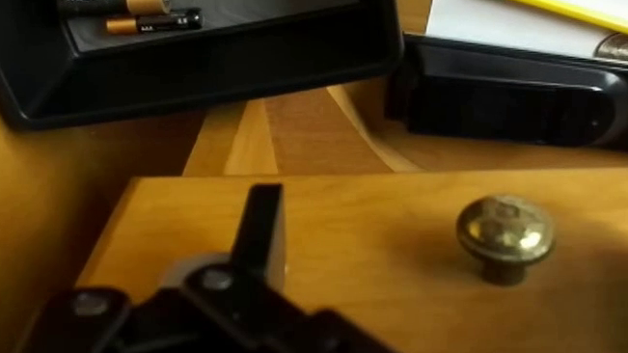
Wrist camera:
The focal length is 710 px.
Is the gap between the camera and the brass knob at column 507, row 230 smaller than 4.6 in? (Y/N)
N.

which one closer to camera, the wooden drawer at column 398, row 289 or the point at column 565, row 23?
The wooden drawer at column 398, row 289.

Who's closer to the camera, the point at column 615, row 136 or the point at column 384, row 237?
The point at column 384, row 237.

